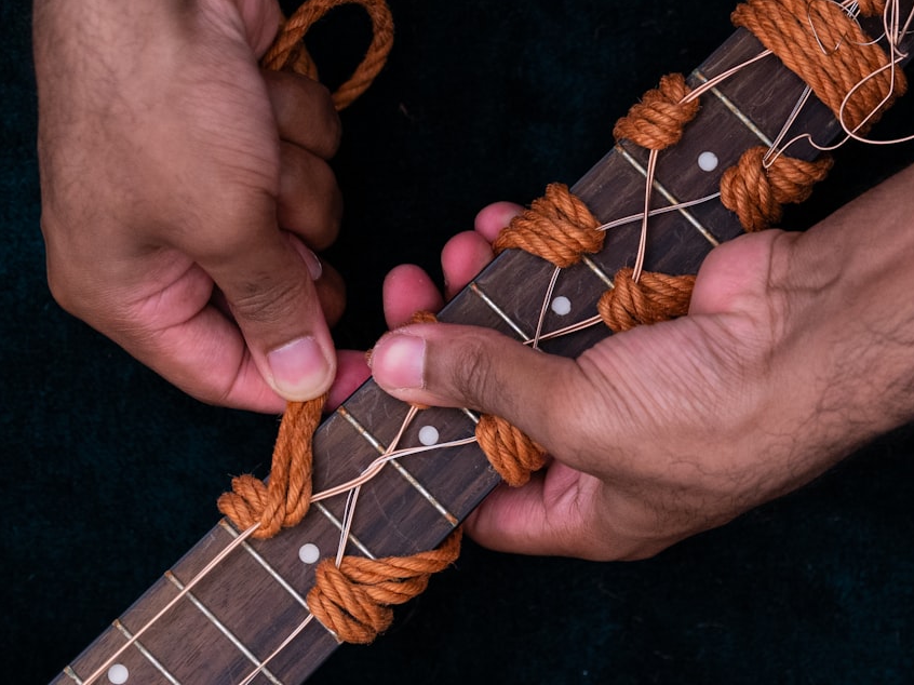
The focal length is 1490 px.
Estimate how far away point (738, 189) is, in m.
0.41
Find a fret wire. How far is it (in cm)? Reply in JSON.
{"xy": [400, 469], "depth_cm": 41.6}
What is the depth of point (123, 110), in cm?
38.2
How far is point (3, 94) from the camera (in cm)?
49.0
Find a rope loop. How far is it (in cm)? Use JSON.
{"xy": [373, 589], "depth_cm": 41.0}
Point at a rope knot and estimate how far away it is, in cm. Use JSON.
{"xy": [821, 46], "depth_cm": 40.7}
